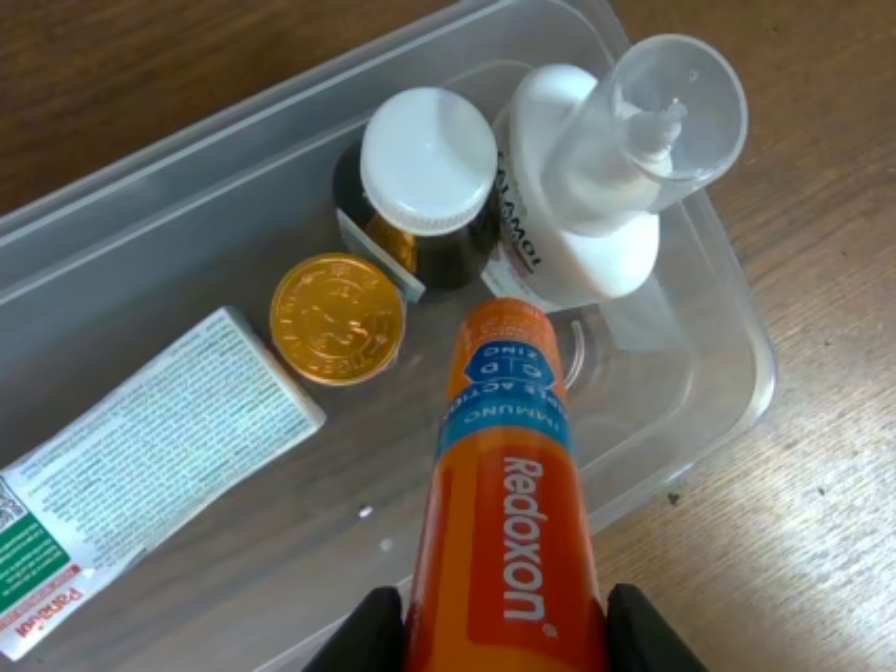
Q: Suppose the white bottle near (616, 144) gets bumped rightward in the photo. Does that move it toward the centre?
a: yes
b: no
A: b
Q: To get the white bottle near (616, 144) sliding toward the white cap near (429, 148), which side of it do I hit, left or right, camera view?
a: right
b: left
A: a
